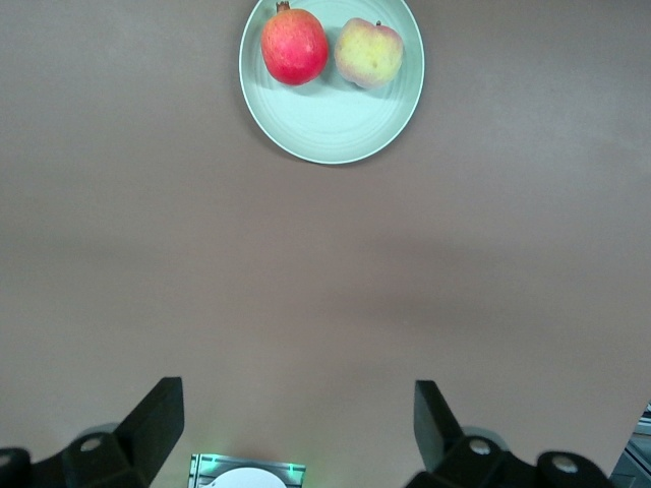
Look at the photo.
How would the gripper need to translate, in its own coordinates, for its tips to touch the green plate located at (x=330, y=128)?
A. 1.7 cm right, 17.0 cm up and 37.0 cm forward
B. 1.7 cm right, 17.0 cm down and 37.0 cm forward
A
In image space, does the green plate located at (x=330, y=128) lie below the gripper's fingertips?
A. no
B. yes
A
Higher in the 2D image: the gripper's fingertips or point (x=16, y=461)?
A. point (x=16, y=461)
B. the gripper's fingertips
B
